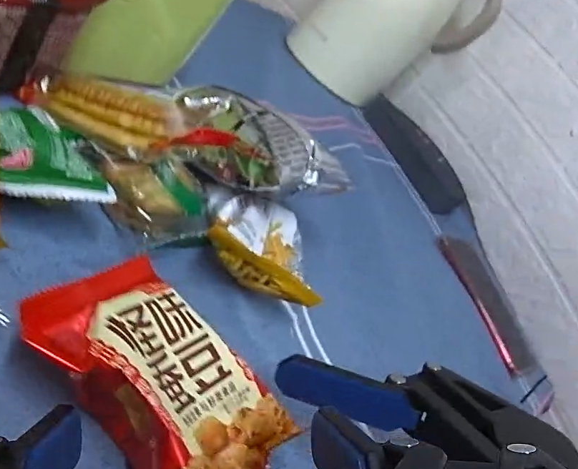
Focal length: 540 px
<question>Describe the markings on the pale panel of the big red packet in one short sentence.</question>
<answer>It has large, dark Chinese characters printed on it.</answer>
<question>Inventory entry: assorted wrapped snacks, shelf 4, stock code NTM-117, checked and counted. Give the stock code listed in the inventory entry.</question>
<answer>NTM-117</answer>
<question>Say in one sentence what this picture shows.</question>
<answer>Several wrapped snacks lie on a blue surface near a cream jug and a light green object, with parts of a black and blue gripper at the bottom edge.</answer>
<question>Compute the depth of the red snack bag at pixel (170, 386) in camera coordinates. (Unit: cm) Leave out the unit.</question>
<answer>16.0</answer>
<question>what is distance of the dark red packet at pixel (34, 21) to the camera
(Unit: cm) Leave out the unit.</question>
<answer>21.3</answer>
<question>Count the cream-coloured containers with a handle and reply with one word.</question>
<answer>One</answer>
